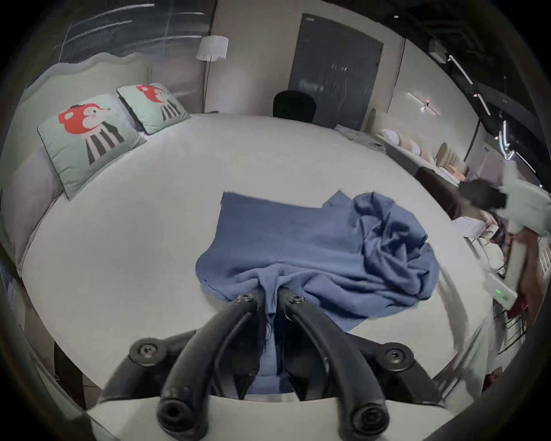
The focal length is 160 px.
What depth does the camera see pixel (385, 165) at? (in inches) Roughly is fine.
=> About 28 in.
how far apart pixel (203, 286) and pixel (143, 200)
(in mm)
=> About 235 mm.
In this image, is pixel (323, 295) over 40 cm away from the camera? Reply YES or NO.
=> NO.
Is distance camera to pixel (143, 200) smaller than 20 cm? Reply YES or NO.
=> NO.
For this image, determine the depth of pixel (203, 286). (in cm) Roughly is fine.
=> About 17 cm.
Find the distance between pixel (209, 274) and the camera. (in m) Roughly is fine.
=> About 0.17 m.
